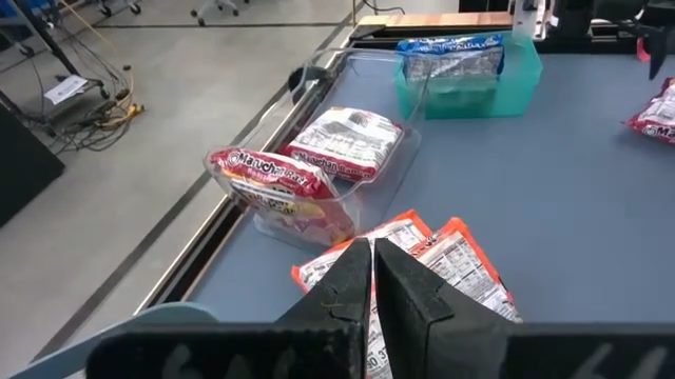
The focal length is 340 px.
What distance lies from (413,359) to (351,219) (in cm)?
27.4

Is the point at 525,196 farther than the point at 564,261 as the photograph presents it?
Yes

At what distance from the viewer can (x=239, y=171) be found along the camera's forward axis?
12.46 inches

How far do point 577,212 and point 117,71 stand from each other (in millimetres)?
3652

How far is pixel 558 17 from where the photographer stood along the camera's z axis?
0.54 meters

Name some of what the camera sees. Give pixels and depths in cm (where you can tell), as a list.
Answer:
- clear bin (315,173)
- blue-and-white packet (448,53): 42.0 cm
- green bin (470,83): 44.1 cm

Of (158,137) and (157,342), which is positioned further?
(158,137)

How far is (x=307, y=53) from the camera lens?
107.12 inches

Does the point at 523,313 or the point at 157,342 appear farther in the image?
the point at 523,313

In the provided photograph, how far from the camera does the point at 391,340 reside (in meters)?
0.08

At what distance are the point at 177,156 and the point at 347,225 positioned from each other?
6.538 ft

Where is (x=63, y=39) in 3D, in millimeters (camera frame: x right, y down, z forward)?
(-2844, -1578, 3472)

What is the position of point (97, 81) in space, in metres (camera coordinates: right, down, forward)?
(-1.960, -0.898, 2.725)

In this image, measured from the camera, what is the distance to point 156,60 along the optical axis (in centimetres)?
317.2

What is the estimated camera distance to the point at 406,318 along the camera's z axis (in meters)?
0.07

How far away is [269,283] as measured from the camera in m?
0.35

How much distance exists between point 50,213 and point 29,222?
0.11 metres

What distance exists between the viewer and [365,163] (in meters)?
0.39
